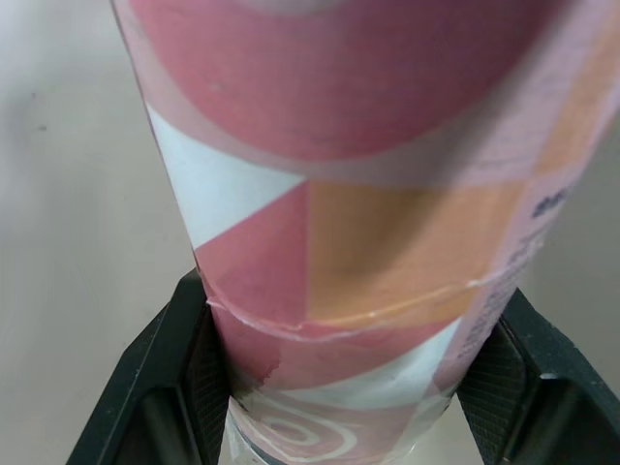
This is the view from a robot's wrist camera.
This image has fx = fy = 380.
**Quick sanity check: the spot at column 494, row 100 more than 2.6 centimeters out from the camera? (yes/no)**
Yes

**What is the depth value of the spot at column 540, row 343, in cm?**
6.1 centimeters

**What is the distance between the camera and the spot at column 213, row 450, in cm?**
6.6 centimeters

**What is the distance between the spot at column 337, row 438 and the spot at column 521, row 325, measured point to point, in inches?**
1.5 inches

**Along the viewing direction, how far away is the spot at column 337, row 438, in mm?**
70 millimeters

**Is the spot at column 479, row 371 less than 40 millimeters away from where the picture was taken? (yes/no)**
No

